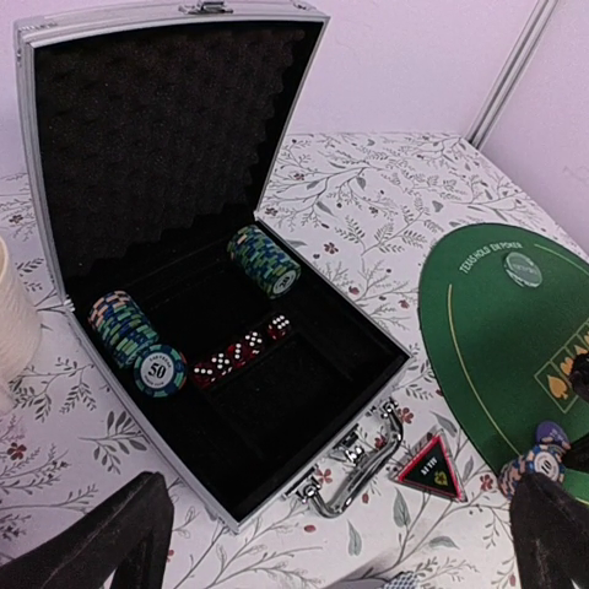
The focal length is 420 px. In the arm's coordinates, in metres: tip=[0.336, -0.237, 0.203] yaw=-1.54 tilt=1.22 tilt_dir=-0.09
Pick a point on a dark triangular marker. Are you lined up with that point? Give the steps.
Dark triangular marker: pixel (430, 473)
Going straight down, the gripper lands at: (246, 563)
Error right in the image ≈ 0.139 m
Error up in the image ≈ 0.079 m
Image right, in the arm's axes = (cos(yaw), sin(yaw)) = (cos(-1.54), sin(-1.54)) = (0.031, -1.000)
Image up, in the arm's axes = (-sin(yaw), cos(yaw)) = (1.000, 0.031)
Move = error right · image right + error up · image up = 0.139 · (0.031, -1.000) + 0.079 · (1.000, 0.031) = (0.083, -0.137) m
Goal = tip + move = (0.336, -0.237) + (0.083, -0.137) = (0.419, -0.374) m
Length of the move = √(0.083² + (-0.137)²) = 0.160 m
Lined up (within 0.02 m)? 0.160 ≥ 0.02, so no
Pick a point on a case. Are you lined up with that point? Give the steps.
Case: pixel (156, 107)
Going straight down, the gripper lands at: (246, 563)
Error right in the image ≈ -0.115 m
Error up in the image ≈ 0.212 m
Image right, in the arm's axes = (cos(yaw), sin(yaw)) = (cos(-1.54), sin(-1.54)) = (0.031, -1.000)
Image up, in the arm's axes = (-sin(yaw), cos(yaw)) = (1.000, 0.031)
Move = error right · image right + error up · image up = -0.115 · (0.031, -1.000) + 0.212 · (1.000, 0.031) = (0.208, 0.122) m
Goal = tip + move = (0.336, -0.237) + (0.208, 0.122) = (0.544, -0.115) m
Length of the move = √(0.208² + 0.122²) = 0.241 m
Lined up (within 0.02 m)? 0.241 ≥ 0.02, so no
